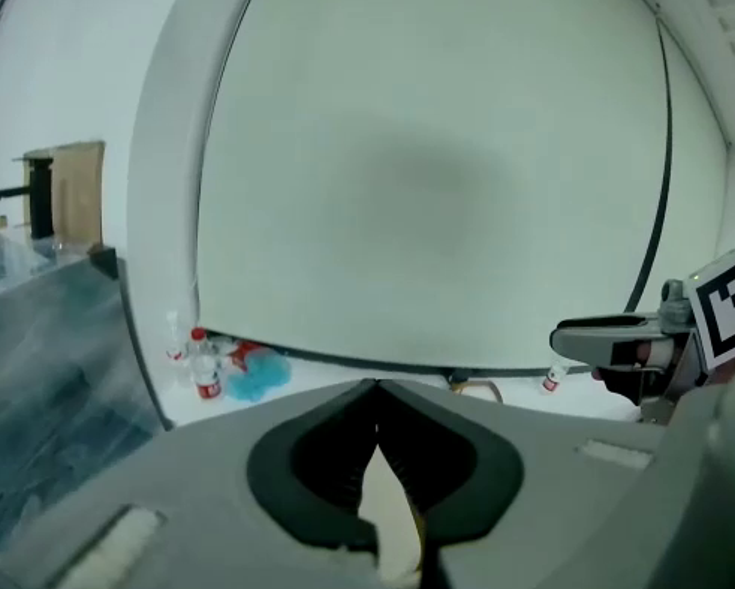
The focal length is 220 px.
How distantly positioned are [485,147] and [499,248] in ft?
0.882

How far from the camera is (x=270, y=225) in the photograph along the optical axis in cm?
51.6

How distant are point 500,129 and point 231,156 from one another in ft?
2.226

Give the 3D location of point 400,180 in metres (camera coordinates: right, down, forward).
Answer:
(0.077, -0.266, 0.483)

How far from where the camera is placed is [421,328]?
65.7 centimetres

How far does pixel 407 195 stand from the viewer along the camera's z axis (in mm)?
498

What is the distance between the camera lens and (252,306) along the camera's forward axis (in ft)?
1.991

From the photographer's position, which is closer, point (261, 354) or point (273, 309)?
point (273, 309)

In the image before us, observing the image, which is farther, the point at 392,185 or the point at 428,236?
the point at 428,236

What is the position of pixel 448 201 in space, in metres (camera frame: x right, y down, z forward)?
(0.199, -0.226, 0.506)

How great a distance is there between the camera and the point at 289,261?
0.558 m

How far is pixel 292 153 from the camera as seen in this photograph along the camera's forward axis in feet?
1.470

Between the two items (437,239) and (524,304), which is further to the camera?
(524,304)

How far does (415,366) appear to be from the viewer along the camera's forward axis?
32.87 inches

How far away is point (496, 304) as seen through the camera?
0.635 metres

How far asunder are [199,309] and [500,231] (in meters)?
0.906

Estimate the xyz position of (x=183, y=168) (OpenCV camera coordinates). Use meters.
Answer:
(-0.436, -0.285, 0.394)

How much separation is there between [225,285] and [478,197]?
722 millimetres

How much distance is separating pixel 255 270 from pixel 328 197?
27.5cm

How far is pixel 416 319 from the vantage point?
643mm

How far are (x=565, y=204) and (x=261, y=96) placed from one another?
882 mm
